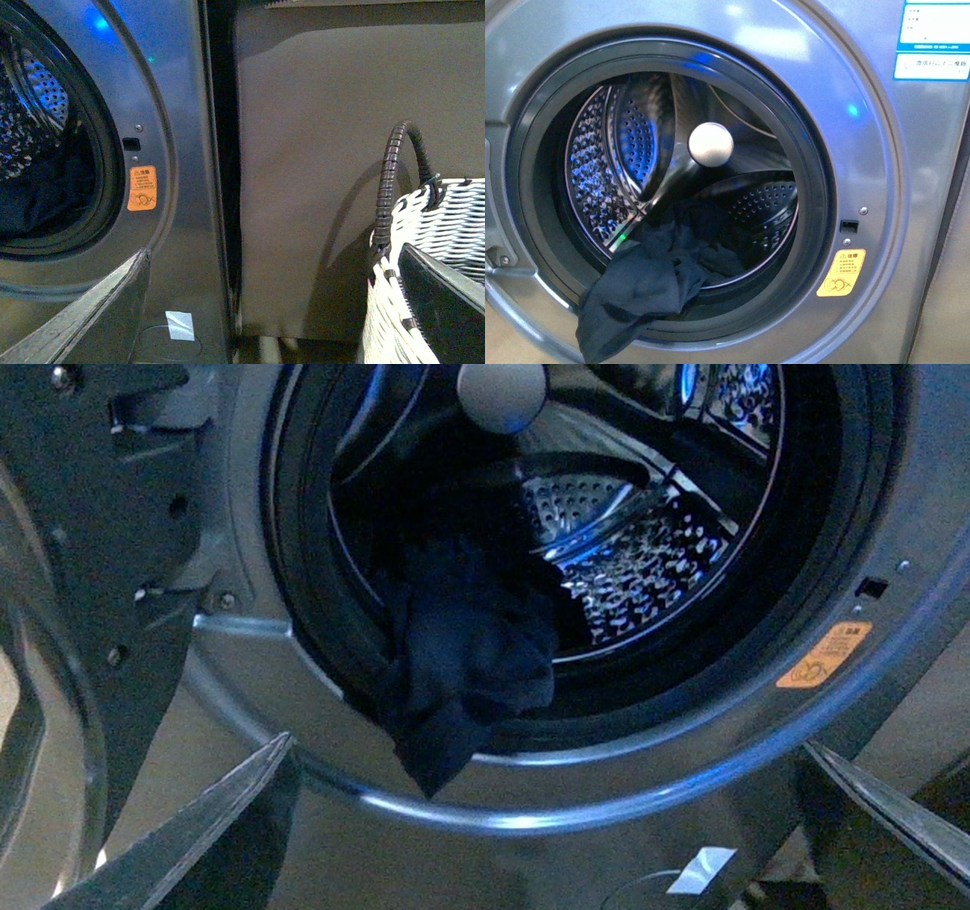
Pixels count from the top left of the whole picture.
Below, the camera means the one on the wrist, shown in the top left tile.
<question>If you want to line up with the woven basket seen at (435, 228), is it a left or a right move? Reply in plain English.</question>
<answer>With respect to the fingers, the woven basket seen at (435, 228) is located on the right.</answer>
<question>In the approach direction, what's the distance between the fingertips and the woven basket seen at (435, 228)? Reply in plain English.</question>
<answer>Along where the gripper points, the separation between its tips and the woven basket seen at (435, 228) is 19.7 cm.</answer>
